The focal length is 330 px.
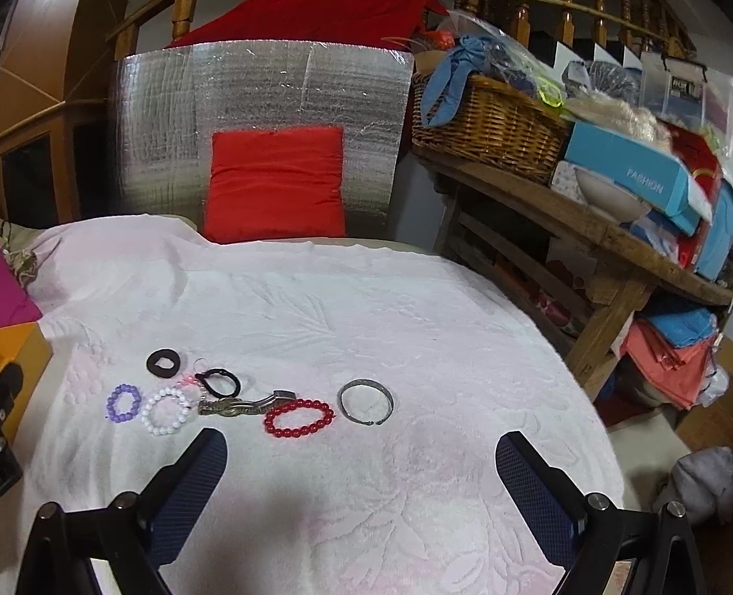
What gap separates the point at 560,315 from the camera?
784 mm

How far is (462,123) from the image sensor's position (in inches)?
26.00

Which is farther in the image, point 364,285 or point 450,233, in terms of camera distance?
point 450,233

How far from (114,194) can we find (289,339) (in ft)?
3.267

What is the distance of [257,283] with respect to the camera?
1.809 feet

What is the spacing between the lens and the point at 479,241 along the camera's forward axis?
3.630 ft

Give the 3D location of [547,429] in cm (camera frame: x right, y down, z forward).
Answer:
(24.2, 16.7, 35.4)

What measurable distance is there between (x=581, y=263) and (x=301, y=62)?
0.993m

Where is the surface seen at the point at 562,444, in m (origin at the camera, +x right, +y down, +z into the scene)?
(0.260, 0.184, 0.335)

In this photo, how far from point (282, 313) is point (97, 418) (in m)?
0.310

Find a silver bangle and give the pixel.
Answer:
(366,403)

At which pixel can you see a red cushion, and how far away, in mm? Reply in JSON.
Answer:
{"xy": [278, 184], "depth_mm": 851}

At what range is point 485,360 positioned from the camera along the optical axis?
1.499 feet

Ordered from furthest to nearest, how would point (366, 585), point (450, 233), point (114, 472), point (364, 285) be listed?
1. point (450, 233)
2. point (364, 285)
3. point (114, 472)
4. point (366, 585)

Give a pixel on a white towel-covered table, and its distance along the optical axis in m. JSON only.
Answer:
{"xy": [353, 308], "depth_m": 0.521}

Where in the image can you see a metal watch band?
(242, 407)

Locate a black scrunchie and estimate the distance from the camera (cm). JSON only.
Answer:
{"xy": [163, 362], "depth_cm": 35.3}

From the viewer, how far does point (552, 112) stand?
0.589m

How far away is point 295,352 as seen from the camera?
40.6 centimetres

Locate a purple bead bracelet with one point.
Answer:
(123, 403)

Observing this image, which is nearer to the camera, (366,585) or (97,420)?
(366,585)

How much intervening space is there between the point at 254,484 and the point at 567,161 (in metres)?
0.852

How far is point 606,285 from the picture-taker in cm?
50.0
